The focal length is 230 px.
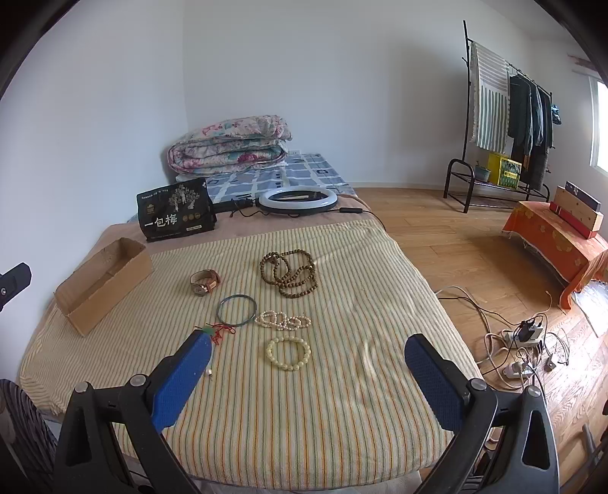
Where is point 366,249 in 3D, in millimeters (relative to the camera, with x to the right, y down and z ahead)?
(134, -30, 498)

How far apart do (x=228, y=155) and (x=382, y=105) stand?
4.145 ft

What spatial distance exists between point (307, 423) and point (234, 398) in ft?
0.315

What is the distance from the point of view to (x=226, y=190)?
0.972 m

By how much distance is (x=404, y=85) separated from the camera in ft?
4.466

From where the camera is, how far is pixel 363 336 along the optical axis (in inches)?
12.64

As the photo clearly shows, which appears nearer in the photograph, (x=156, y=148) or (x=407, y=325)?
(x=407, y=325)

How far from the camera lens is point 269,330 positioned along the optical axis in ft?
1.120

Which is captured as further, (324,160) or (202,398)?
(324,160)

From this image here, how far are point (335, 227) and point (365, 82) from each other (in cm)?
156.3

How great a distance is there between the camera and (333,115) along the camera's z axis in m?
1.518

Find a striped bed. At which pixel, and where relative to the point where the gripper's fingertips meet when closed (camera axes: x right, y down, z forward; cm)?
[342, 418], offset (4.1, 14.3, 9.7)

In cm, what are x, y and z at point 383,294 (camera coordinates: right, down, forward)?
(13.5, 5.4, 38.9)

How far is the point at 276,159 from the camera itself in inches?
49.66

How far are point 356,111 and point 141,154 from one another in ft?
4.976

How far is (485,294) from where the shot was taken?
79.7 centimetres

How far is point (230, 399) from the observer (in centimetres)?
24.7

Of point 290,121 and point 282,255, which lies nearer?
point 282,255
